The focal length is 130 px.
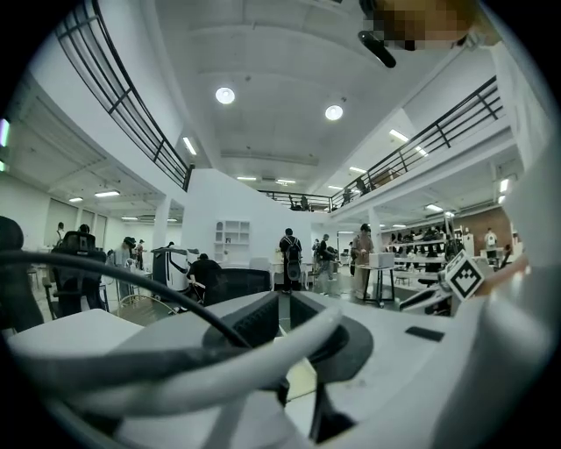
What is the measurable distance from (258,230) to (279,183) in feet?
17.835

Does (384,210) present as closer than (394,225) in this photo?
Yes

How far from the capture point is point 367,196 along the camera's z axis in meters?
3.612

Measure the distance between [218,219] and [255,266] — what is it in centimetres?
166.5

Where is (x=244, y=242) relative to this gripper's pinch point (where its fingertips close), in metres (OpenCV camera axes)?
(-1.035, 0.415, 3.365)

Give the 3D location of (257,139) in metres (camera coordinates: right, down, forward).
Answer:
(-1.113, -3.834, 5.270)

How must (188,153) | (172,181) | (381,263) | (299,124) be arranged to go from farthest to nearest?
1. (188,153)
2. (299,124)
3. (172,181)
4. (381,263)

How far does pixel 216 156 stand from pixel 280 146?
3.171m

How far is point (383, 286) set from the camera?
308.9 centimetres

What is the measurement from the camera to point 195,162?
5951 mm

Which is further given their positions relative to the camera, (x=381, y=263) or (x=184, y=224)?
(x=184, y=224)

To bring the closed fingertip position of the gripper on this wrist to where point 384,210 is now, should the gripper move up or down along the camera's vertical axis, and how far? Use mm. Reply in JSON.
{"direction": "up", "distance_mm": 571}

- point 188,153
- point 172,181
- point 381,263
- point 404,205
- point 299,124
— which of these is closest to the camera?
point 381,263

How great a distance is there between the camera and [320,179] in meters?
7.156

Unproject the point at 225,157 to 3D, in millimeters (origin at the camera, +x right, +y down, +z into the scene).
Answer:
(-2976, -3586, 6219)

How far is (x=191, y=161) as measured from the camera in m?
5.750

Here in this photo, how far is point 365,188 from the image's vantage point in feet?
13.774

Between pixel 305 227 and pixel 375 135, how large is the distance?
4.878m

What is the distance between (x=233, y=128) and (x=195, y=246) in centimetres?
481.3

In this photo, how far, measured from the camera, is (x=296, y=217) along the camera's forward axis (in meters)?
4.088

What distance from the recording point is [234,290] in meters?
0.868

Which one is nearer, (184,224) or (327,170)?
(184,224)

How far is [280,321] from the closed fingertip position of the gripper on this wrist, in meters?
2.199

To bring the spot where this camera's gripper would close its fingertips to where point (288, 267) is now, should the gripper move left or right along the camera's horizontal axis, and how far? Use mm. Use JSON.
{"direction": "right", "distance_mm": 150}

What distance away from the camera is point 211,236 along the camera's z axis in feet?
11.139

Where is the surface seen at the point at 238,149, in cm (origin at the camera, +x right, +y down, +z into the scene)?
(-212.9, -373.5, 581.6)

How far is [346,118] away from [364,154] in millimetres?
2247
